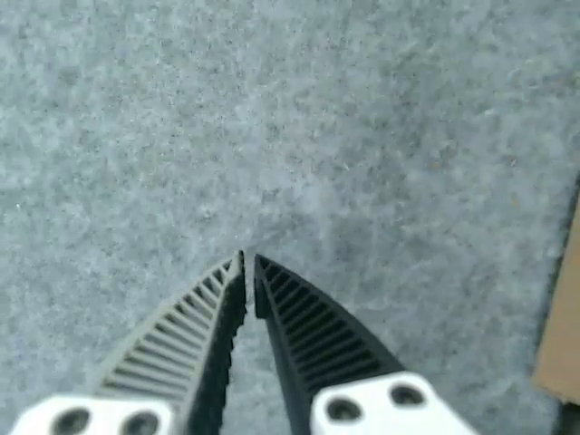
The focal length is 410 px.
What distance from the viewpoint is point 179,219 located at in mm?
149

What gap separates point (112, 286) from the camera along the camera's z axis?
145 mm

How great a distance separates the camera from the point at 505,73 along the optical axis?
0.167 metres

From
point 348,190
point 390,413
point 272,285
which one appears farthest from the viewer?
point 348,190

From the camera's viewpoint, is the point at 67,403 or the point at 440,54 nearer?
the point at 67,403

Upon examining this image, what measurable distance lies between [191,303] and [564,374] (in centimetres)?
12.8

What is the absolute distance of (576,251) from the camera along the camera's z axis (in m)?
0.152

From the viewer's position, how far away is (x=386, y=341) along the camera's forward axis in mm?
151

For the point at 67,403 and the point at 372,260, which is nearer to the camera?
the point at 67,403

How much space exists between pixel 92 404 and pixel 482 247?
0.142 m

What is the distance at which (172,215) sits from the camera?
14.9 centimetres

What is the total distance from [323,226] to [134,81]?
90 millimetres

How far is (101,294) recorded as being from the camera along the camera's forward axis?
0.144m

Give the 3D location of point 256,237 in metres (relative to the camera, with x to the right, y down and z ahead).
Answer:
(-0.012, 0.007, 0.151)

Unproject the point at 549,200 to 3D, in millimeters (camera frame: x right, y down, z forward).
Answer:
(104, -8, 163)

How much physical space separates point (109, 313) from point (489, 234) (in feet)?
0.474

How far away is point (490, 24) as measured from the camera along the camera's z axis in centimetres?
17.0

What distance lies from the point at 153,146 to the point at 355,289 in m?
0.092

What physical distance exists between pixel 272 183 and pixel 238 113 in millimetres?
30

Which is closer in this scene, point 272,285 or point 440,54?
point 272,285

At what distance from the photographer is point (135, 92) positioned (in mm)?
154

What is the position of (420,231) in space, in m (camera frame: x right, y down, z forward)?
(0.050, 0.005, 0.158)

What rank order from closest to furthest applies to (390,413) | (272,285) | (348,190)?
(390,413) → (272,285) → (348,190)
